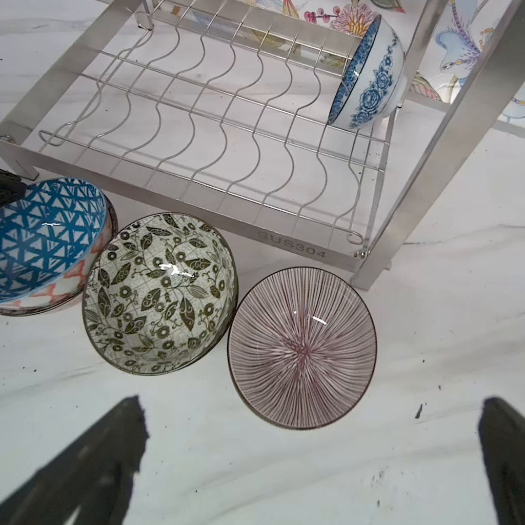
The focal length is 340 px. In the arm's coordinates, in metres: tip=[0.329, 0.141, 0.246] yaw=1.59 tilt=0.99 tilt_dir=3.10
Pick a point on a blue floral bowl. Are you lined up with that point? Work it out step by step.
Blue floral bowl: pixel (368, 94)
Where the gripper would land if lowered vertically: (281, 425)
Offset right in the picture ≈ 0.075 m
Offset up in the picture ≈ 0.268 m
Picture right, in the arm's axes = (cos(yaw), sin(yaw)) = (cos(1.59), sin(1.59)) = (-0.019, 1.000)
Picture up, in the arm's axes = (-sin(yaw), cos(yaw)) = (-1.000, -0.019)
Move = offset right * picture right + offset up * picture up = 0.075 * (-0.019, 1.000) + 0.268 * (-1.000, -0.019) = (-0.269, 0.070) m
Goal = tip + move = (0.329, 0.141) + (-0.269, 0.070) = (0.060, 0.211) m
Distance to move = sqrt((-0.269)^2 + 0.070^2) = 0.278 m
Lined up (within 0.02 m)? 0.278 >= 0.02, so no
